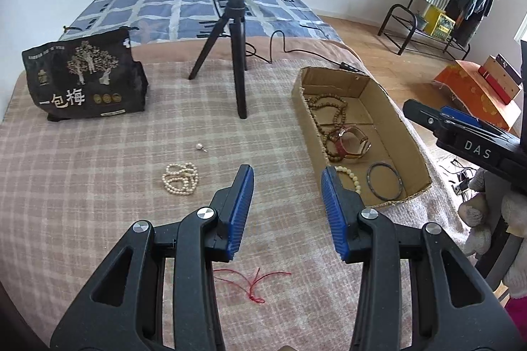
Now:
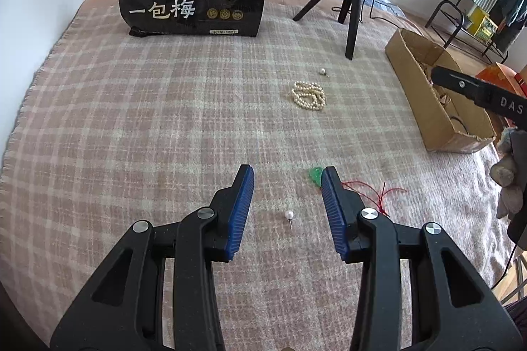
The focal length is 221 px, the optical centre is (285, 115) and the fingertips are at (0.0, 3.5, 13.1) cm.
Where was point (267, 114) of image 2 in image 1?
[142, 204]
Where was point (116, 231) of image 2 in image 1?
[57, 294]
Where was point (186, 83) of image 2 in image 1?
[82, 175]
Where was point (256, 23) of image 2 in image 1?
[138, 99]
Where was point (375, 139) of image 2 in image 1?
[252, 220]
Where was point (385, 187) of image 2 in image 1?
[260, 273]
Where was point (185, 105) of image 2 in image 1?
[82, 198]
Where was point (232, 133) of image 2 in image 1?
[114, 223]
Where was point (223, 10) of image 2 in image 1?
[104, 94]
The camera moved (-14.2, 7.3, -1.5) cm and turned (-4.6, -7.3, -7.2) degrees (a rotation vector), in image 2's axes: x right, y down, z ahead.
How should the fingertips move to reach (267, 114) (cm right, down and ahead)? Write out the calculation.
Match in image 1: (142, 204)
Lens distortion: too large to triangulate
Estimated depth ≈ 26.2 cm
Right of the camera = (x - centre x) × depth / focal length = (267 - 285) × 26.2 / 221 = -2.1 cm
Down from the camera = (y - centre y) × depth / focal length = (114 - 115) × 26.2 / 221 = -0.1 cm
From the fingertips = (right, down, depth) - fingertips = (-2.1, -0.1, 26.2) - (0.0, 3.5, 13.1) = (-2.1, -3.6, 13.1) cm
Would the fingertips close on that exact spot? no
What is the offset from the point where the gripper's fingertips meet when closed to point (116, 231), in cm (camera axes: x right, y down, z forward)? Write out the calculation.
Match in image 1: (57, 294)
Lens distortion: too large to triangulate
Estimated depth ≈ 14.0 cm
Right of the camera ≈ -16.1 cm
Down from the camera ≈ 11.1 cm
From the fingertips = (right, down, depth) - fingertips = (-16.1, 11.1, 14.0) - (0.0, 3.5, 13.1) = (-16.1, 7.6, 0.9) cm
Would the fingertips close on that exact spot? no
